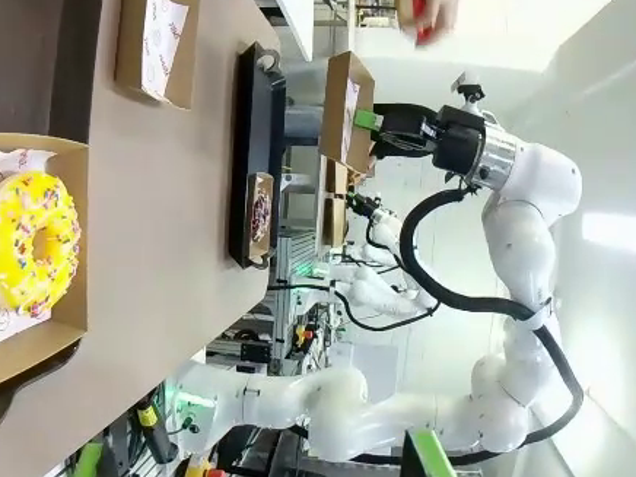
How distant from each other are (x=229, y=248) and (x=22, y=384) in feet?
1.88

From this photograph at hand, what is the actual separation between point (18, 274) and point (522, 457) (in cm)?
441.0

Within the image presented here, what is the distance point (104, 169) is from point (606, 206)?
340.7 cm

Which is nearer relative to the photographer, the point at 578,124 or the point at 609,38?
the point at 609,38

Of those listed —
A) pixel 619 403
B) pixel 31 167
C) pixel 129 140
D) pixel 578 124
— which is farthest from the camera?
pixel 578 124

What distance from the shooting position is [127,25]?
1.455ft

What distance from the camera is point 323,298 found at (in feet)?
9.51

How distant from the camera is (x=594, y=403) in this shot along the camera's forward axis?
2.92m

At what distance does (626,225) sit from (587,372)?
3.290 ft

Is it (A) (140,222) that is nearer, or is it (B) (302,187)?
(A) (140,222)

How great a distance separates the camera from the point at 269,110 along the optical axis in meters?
1.06

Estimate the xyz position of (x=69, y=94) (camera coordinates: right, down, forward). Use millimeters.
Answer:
(-185, -112, 357)

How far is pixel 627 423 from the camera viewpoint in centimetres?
249.8

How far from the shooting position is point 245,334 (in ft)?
8.47

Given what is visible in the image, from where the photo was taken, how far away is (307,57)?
171.4 cm

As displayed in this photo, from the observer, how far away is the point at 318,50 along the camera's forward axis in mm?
4193

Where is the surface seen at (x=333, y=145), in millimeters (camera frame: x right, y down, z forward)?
(19, -113, 634)

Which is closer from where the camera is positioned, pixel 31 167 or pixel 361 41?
pixel 31 167

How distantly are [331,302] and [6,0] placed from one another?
277.9 centimetres

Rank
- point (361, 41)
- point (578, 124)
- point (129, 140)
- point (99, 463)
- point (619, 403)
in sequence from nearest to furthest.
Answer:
1. point (99, 463)
2. point (129, 140)
3. point (619, 403)
4. point (578, 124)
5. point (361, 41)

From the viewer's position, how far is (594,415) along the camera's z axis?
2.91m

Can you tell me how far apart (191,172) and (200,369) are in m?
0.53

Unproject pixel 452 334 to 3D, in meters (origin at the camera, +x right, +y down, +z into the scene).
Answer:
(1.085, 0.755, 4.079)
